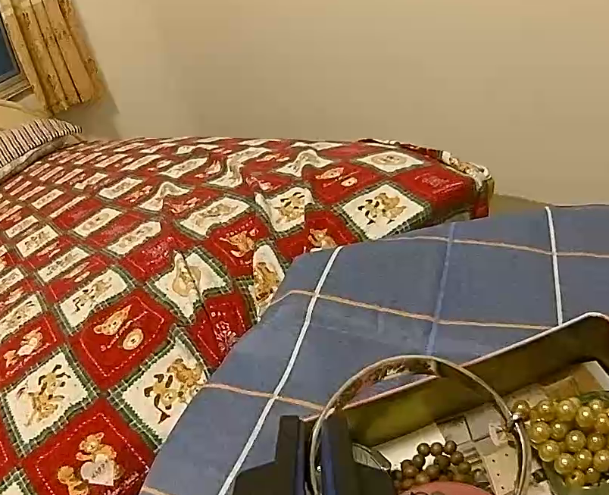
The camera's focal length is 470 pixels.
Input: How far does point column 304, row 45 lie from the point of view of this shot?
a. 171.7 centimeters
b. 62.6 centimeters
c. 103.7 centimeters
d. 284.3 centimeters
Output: a
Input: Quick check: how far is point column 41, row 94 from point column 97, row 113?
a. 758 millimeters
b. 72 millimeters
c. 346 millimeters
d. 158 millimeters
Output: c
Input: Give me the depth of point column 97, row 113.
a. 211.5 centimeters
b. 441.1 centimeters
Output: a
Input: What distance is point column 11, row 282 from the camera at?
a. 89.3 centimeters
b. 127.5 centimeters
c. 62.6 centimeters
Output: c
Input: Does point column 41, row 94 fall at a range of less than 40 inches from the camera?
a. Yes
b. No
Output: b
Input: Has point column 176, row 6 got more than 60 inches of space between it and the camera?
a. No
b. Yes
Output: b
